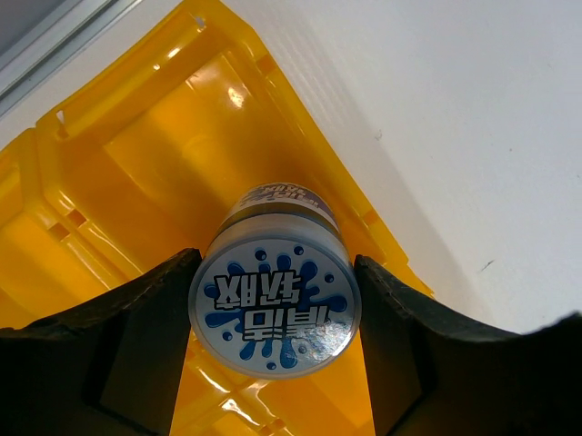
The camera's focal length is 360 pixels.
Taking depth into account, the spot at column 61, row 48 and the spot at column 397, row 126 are 0.224 meters apart.
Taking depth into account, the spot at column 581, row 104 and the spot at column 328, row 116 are 0.193 meters apart.
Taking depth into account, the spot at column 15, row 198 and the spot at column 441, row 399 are 0.227 meters apart.
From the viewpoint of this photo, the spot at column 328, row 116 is 0.244 meters away.
